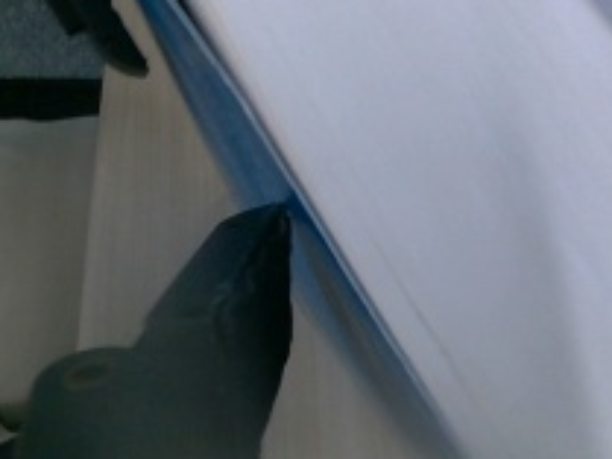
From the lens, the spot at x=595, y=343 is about 6.9 cm away.
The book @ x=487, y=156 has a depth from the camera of 7.6 cm.
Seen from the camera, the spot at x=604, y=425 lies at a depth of 6.8 cm.
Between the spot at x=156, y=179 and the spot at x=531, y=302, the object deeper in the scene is the spot at x=156, y=179.
